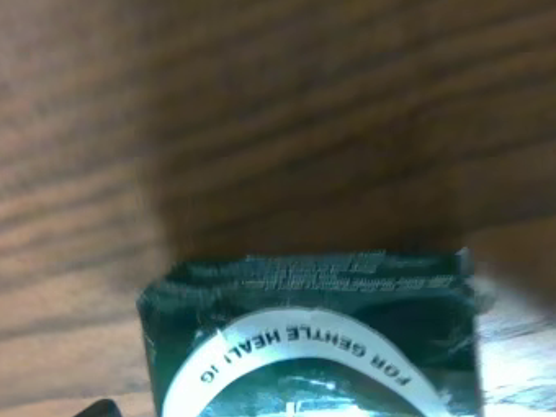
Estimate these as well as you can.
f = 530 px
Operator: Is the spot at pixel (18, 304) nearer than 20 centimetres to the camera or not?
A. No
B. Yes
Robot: B. Yes
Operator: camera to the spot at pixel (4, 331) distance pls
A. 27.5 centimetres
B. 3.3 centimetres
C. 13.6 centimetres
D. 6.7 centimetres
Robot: C. 13.6 centimetres
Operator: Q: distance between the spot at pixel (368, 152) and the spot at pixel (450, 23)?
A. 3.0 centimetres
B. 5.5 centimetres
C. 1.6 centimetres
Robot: A. 3.0 centimetres
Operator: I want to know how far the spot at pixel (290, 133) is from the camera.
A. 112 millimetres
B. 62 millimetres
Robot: A. 112 millimetres
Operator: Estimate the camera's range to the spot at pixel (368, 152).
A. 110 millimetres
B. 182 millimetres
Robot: A. 110 millimetres
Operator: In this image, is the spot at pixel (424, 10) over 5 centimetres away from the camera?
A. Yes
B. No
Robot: A. Yes
